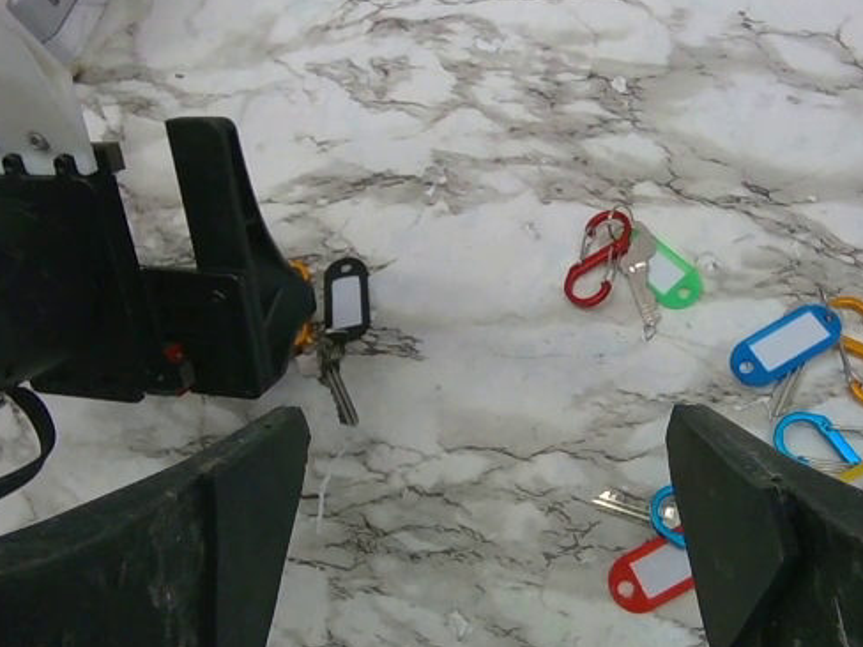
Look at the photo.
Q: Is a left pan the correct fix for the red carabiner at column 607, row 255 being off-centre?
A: no
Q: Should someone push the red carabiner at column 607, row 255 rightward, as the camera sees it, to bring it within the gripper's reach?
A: no
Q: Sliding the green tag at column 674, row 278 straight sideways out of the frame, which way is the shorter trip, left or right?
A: right
